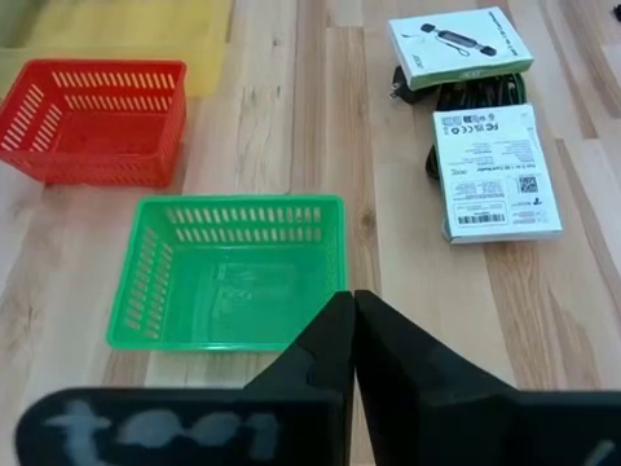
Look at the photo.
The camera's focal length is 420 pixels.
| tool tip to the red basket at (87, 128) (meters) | 0.408 |
